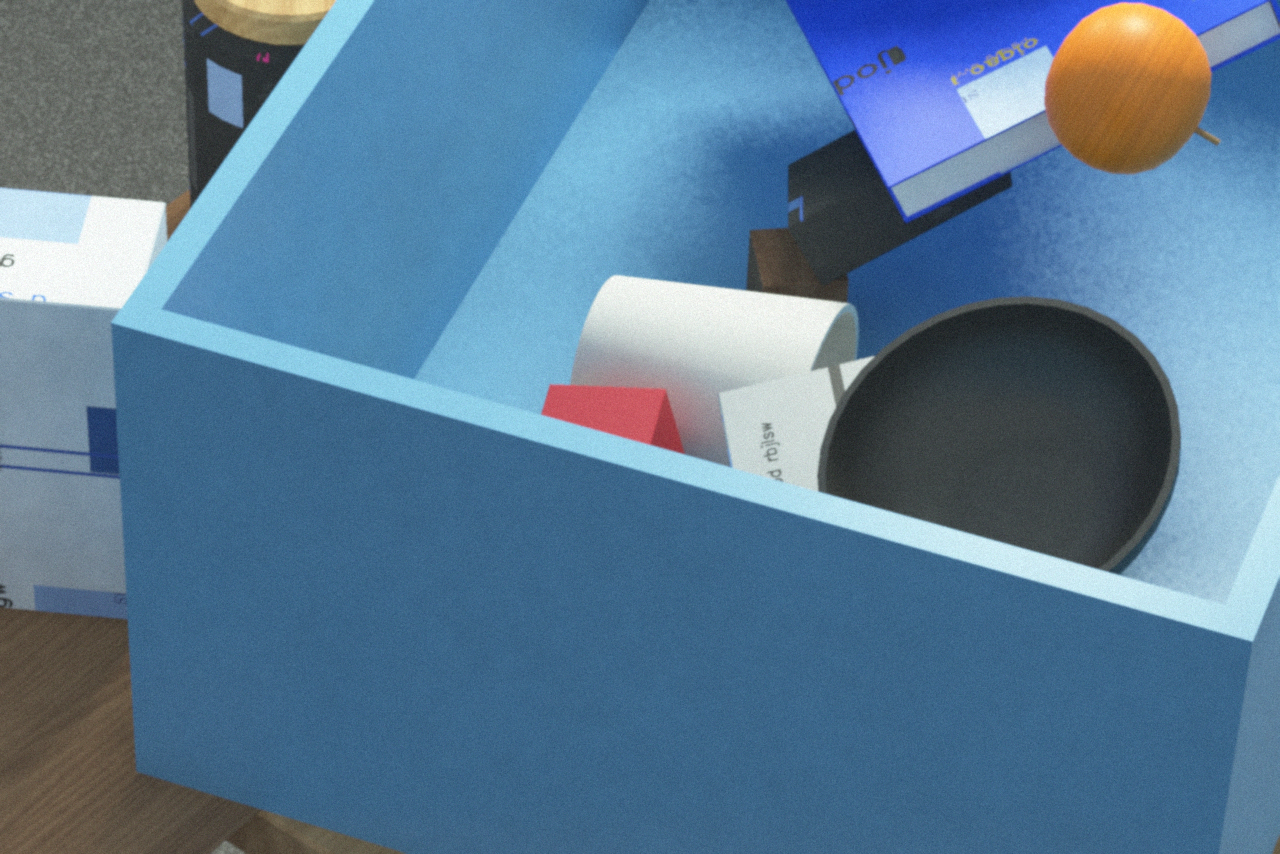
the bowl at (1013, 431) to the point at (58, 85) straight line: 1.98 meters
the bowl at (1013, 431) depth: 1.74 meters
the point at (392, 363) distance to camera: 1.96 meters
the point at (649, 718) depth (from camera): 1.71 meters
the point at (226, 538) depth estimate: 1.73 meters
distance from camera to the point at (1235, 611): 1.60 meters
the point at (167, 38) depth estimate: 3.67 meters
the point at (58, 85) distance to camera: 3.63 meters
